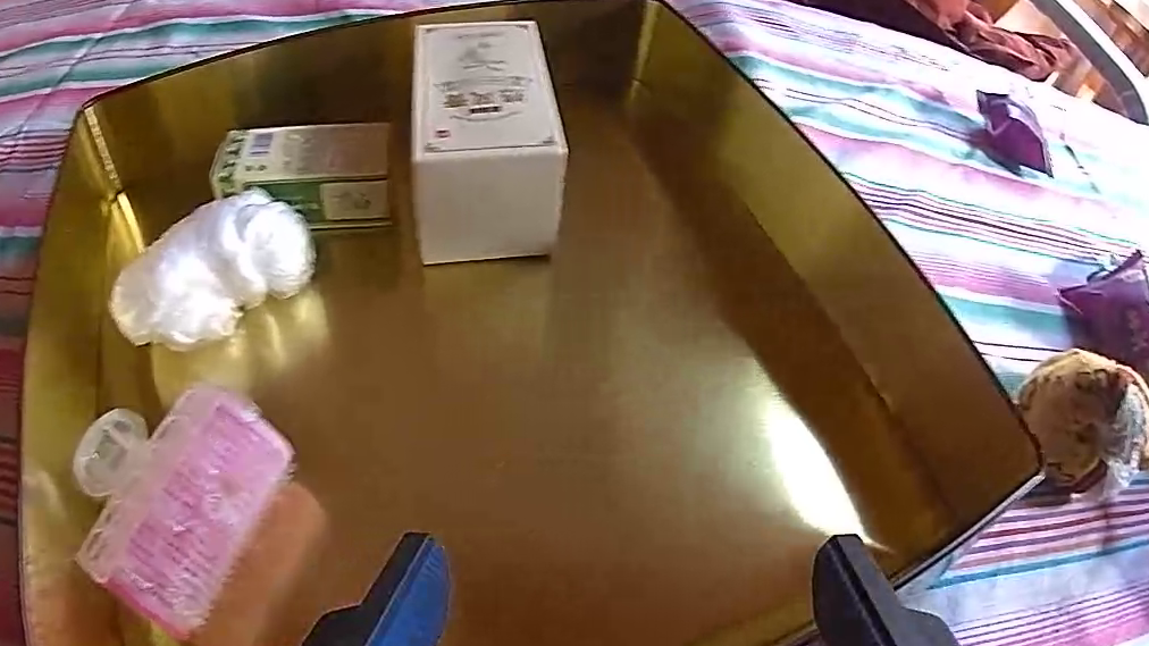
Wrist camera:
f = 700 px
(1) 100 mm wide hole, the white box pass or not
(a) Yes
(b) No
Solution: (a) Yes
(2) Which is the more distant of the gold tray and the pink case?
(a) the gold tray
(b) the pink case
Solution: (a) the gold tray
(3) Tell me how far into the scene the white box sits, measured from the camera.
(a) 219 mm
(b) 399 mm
(c) 725 mm
Solution: (a) 219 mm
(4) Any idea how far the pink case at column 187, row 509 is from the green carton at column 303, row 159?
(a) 232 mm
(b) 381 mm
(c) 141 mm
Solution: (c) 141 mm
(5) Please determine how far apart the gold tray at column 896, row 288 and the white box at column 487, row 154 are.
(a) 145 mm
(b) 79 mm
Solution: (a) 145 mm
(6) i need the depth for the green carton
(a) 482 mm
(b) 334 mm
(c) 695 mm
(d) 232 mm
Solution: (d) 232 mm
